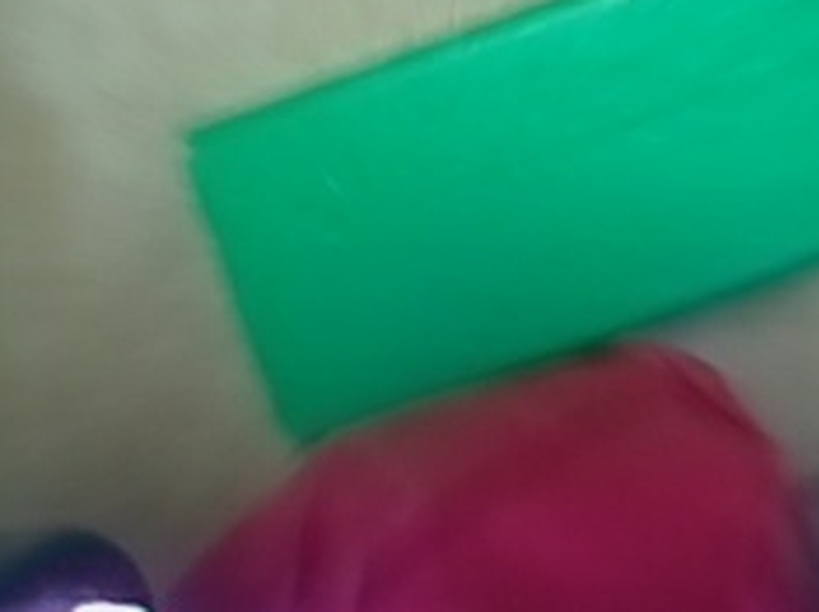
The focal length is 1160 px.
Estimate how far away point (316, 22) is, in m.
0.107
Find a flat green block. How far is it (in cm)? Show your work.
Location: (561, 201)
Edges: (513, 14), (630, 333)
Span in pixels = √((630 − 513)² + (333 − 14)²) = 340 px
Physical span ≈ 2.9 cm
Distance = focal length × physical span ÷ span in pixels = 1160 × 2.9 ÷ 340 = 9.9 cm
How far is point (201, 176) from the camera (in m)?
0.099
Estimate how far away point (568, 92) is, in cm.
9.9
